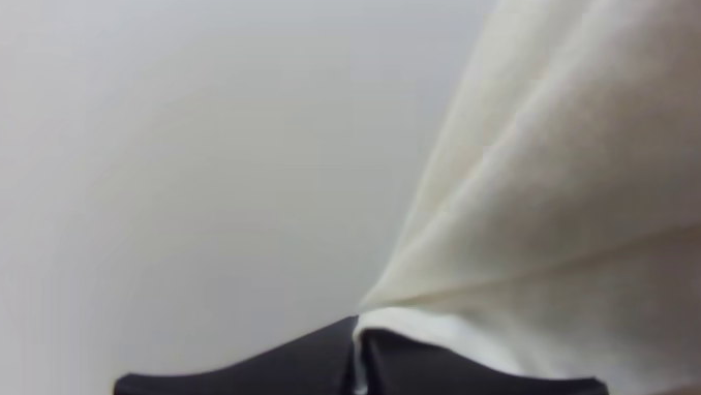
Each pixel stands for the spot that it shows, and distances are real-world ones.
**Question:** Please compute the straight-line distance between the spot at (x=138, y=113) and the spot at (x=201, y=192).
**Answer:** 10.4 cm.

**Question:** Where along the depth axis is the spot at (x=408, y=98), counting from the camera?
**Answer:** 25.6 cm.

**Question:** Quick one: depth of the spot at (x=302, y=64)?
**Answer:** 26.4 cm.

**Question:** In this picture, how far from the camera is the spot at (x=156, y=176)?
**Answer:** 26.5 cm.

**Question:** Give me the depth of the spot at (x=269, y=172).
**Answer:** 26.0 cm.

